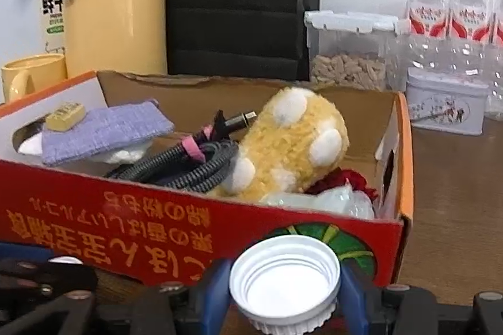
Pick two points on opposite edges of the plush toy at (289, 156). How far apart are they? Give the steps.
Physical size ≈ 5.4 cm
Edge pixels: (248, 130), (321, 177)
Size in pixels = √((321 - 248)² + (177 - 130)²) = 87 px
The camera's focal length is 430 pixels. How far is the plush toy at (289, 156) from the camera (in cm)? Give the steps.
Depth = focal length × physical size / size in pixels = 430 × 5.4 / 87 = 26.7 cm
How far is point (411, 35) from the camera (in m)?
0.549
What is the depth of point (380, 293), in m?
0.103
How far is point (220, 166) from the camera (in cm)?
23.1
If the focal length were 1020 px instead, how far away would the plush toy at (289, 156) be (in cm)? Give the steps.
Depth = focal length × physical size / size in pixels = 1020 × 5.4 / 87 = 63.3 cm
